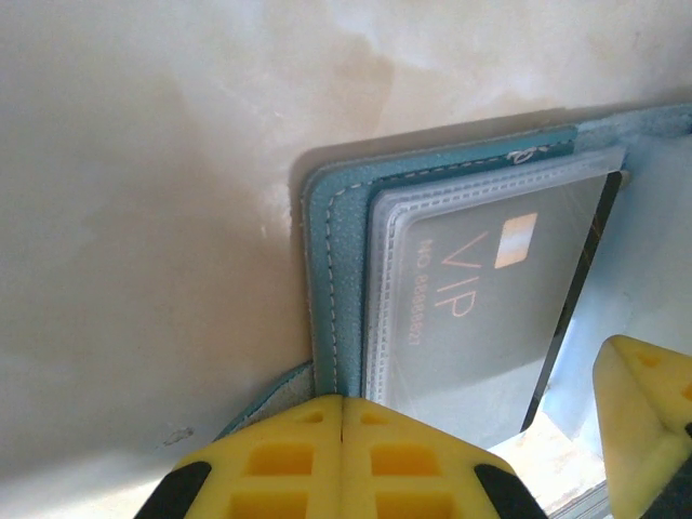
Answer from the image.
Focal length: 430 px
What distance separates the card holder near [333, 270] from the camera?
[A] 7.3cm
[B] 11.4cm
[A]
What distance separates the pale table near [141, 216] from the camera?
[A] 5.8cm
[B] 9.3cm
[A]
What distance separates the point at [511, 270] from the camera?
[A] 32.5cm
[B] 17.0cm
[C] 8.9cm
[C]
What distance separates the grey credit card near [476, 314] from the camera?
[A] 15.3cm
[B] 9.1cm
[B]
